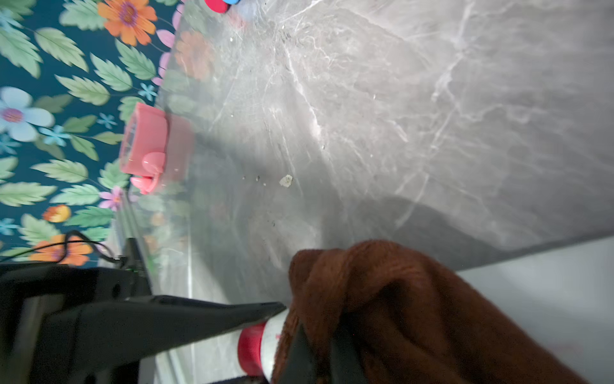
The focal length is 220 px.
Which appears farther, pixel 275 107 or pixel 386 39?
pixel 275 107

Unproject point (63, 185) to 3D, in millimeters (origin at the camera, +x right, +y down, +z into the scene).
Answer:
(-577, -4, 492)

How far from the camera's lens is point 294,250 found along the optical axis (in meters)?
0.134

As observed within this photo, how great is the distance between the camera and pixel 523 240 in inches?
2.79

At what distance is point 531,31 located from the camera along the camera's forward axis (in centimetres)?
7.9

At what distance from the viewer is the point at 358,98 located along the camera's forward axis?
0.124 m

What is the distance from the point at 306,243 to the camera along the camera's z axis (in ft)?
0.421

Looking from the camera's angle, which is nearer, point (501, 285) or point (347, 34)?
point (501, 285)

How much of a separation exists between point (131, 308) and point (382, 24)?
0.182 metres

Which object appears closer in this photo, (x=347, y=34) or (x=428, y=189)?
(x=428, y=189)

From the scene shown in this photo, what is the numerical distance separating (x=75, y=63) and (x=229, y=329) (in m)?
0.643

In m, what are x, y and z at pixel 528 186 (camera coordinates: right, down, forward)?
(0.072, 0.000, 0.072)

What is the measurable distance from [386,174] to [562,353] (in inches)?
2.98

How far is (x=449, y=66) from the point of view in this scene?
96 mm

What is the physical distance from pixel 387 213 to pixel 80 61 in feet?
2.221

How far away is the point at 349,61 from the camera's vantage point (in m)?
0.133

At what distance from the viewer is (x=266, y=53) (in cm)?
19.6

